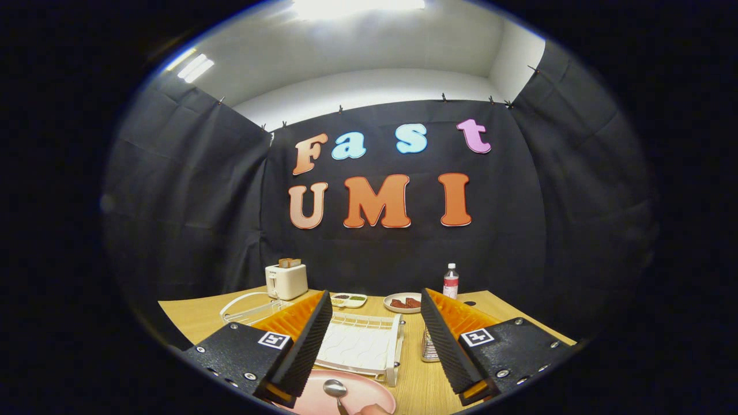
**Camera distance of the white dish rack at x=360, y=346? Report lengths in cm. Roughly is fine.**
34

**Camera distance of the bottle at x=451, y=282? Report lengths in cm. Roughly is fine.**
63

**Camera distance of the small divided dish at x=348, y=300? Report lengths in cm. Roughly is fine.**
69

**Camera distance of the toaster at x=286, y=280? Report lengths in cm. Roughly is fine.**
63

